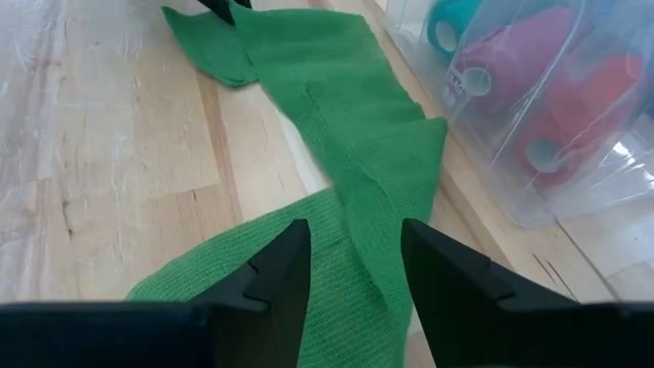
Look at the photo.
<question>Are my fingertips within 10 centimetres of the cloth @ 321,67? (yes/no)</question>
<answer>No.</answer>
<question>Sideways, where's the roll @ 582,113 compared to the fingertips in centimeters?</question>
<answer>right by 9.6</answer>
<question>How much farther forward along the approach axis is the roll @ 582,113 than the fingertips in centimeters? Leave out the unit.</question>
<answer>4.2</answer>
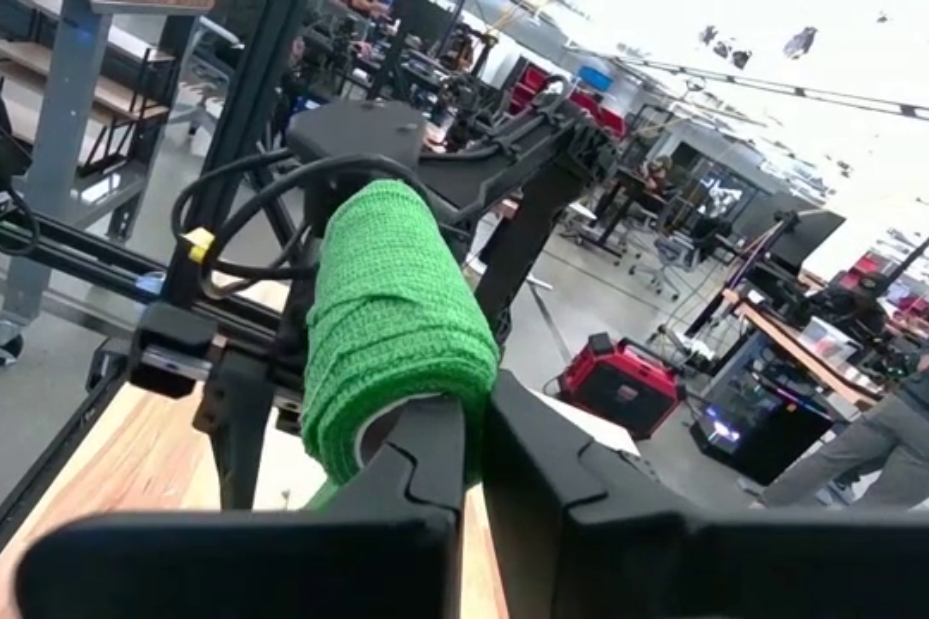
<question>Sideways, where's the green fabric @ 401,343 compared to the fingertips in centimeters?</question>
<answer>left by 1.2</answer>
